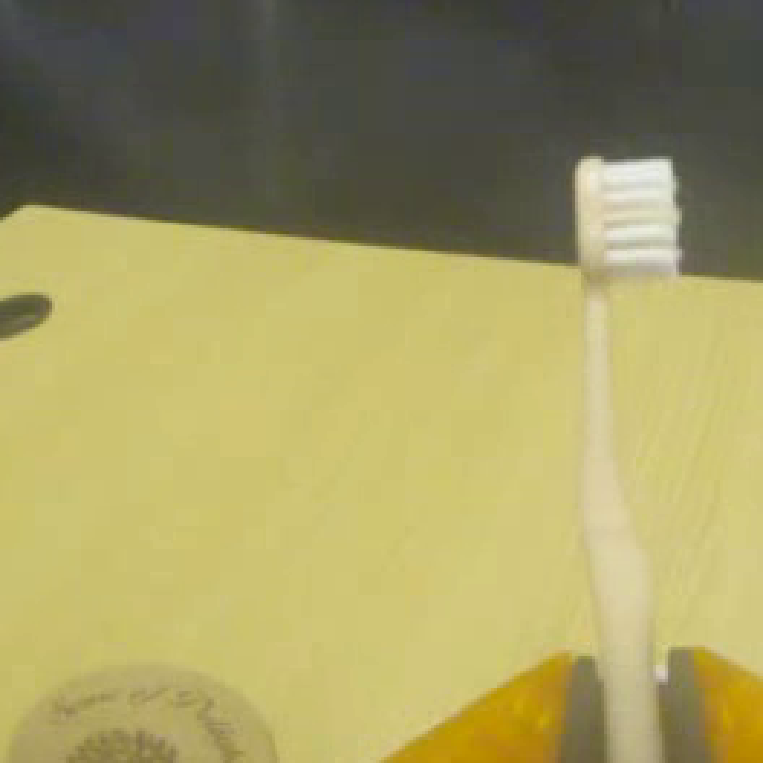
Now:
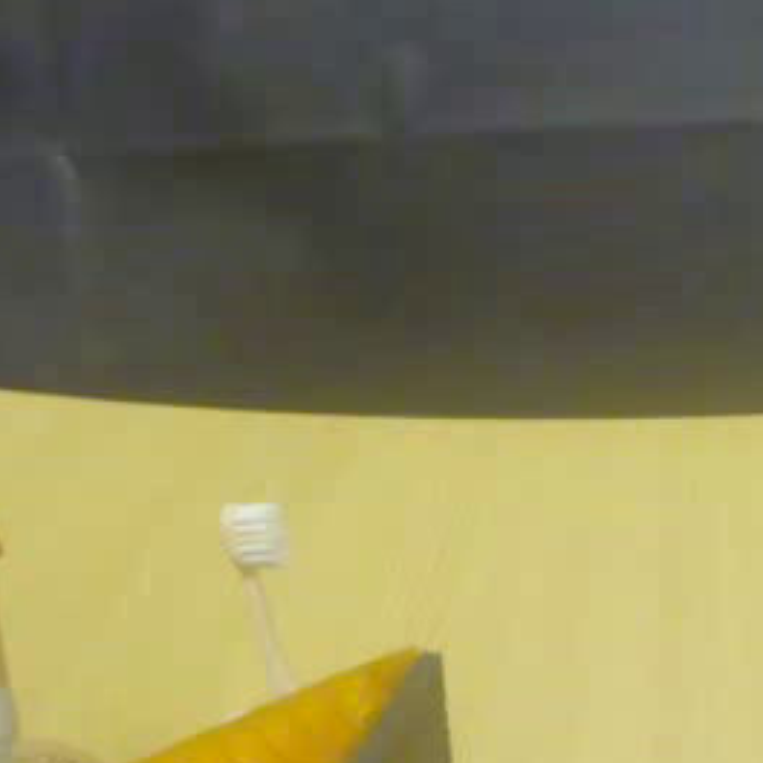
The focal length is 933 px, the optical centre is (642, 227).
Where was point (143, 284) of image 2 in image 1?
[345, 114]
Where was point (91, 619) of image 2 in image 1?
[251, 493]
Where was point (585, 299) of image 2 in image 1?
out of view
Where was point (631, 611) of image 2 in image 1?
out of view
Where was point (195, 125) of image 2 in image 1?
out of view
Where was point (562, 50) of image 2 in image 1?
out of view
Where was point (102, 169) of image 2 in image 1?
out of view
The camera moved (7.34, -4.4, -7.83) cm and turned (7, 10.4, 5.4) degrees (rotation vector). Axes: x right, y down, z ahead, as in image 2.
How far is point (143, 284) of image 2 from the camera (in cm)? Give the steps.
Same point in image 1: (345, 114)
Lens distortion: too large to triangulate
Depth by eye ≈ 70.5 cm
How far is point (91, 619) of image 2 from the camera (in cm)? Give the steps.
Same point in image 1: (251, 493)
Lens distortion: too large to triangulate
Depth by eye ≈ 36.3 cm
